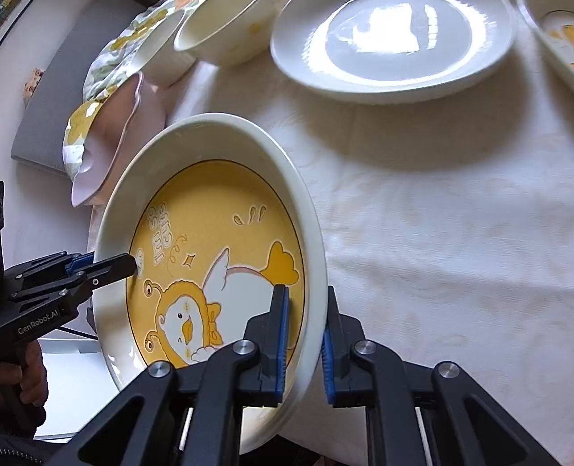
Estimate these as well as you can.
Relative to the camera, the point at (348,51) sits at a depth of 6in.
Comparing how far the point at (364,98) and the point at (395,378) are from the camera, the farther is the point at (364,98).
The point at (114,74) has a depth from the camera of 30in.
